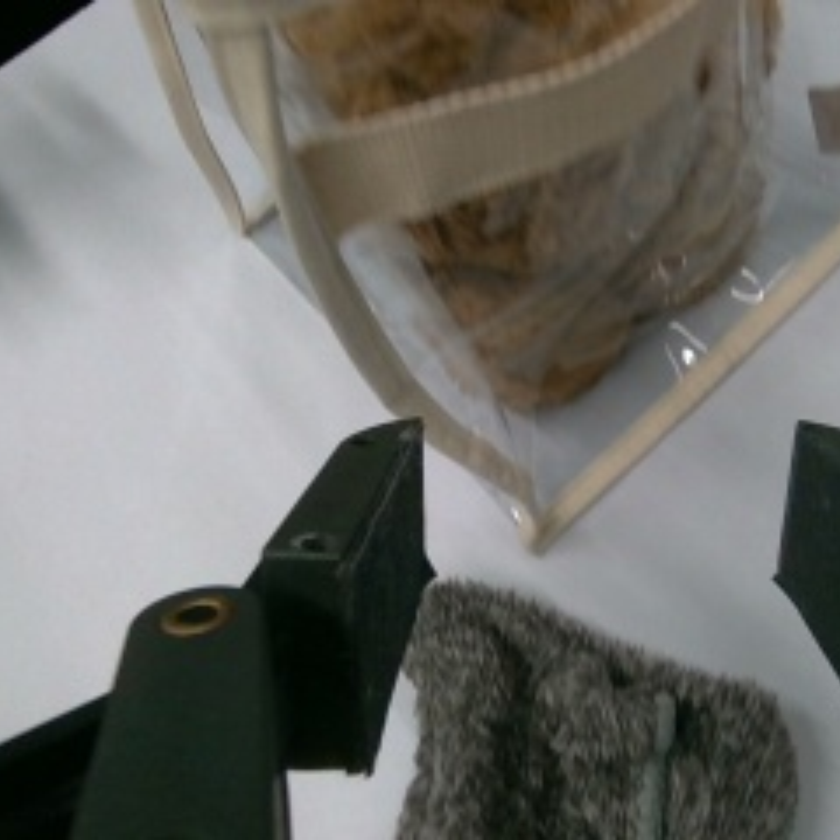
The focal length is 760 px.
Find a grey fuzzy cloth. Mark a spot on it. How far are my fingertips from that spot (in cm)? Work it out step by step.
Where the fingertips would meet: at (591, 464), depth ~ 11.2 cm
Grey fuzzy cloth: at (586, 743), depth ~ 20.8 cm
Ahead = object depth - fingertip depth = 20.8 - 11.2 = 9.6 cm
Right of the fingertips ~ 0.6 cm
Down from the fingertips ~ 8.2 cm
Straight-line distance = sqrt(ahead**2 + right**2 + down**2) = sqrt(9.6**2 + 0.6**2 + 8.2**2) = 12.6 cm
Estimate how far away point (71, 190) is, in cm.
44.9
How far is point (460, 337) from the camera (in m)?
0.231
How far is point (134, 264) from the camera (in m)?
0.402
